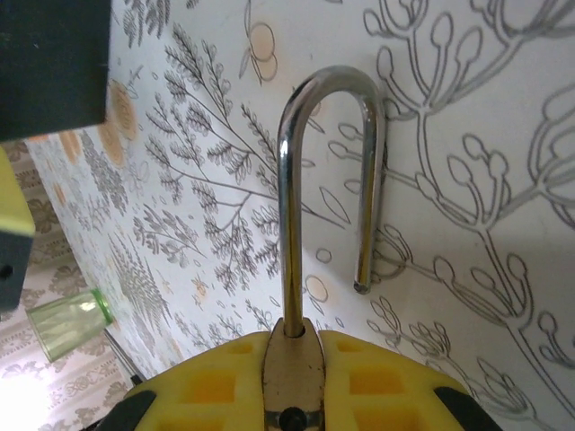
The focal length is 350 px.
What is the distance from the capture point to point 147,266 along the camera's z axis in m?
0.252

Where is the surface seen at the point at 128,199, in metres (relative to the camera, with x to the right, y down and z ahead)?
(-0.107, -0.010, 0.230)

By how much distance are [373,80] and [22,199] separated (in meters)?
0.139

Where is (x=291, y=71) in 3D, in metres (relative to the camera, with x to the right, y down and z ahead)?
(0.000, -0.034, 0.083)

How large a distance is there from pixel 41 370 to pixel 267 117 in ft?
2.708

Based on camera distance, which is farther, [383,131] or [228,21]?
[228,21]

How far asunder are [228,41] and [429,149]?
0.064 metres

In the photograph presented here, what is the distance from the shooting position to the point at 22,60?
14.2cm

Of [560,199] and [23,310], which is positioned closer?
[560,199]

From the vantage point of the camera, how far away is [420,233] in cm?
7.2

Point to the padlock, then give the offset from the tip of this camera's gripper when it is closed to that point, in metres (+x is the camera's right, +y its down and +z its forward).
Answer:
[292,377], offset (-0.001, -0.004, -0.025)

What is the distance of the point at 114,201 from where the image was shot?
258 mm

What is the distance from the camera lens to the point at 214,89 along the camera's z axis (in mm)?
109

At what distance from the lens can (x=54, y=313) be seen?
495mm

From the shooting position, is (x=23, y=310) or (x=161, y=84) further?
(x=23, y=310)

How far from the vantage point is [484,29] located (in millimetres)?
51

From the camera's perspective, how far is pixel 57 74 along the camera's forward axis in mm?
157

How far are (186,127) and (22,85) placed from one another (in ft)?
0.273
